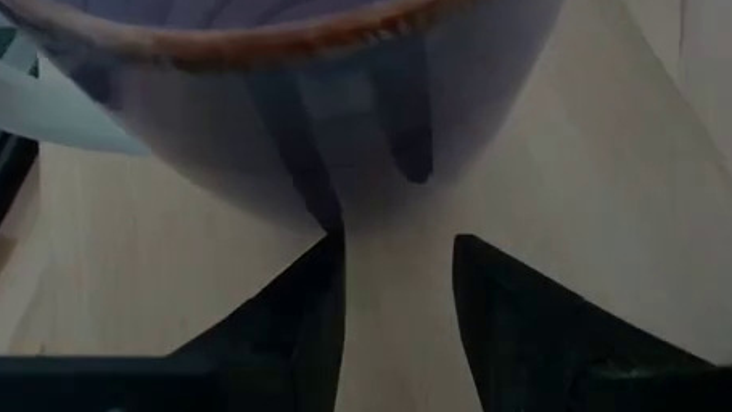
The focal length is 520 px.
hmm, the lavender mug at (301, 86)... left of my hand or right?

left

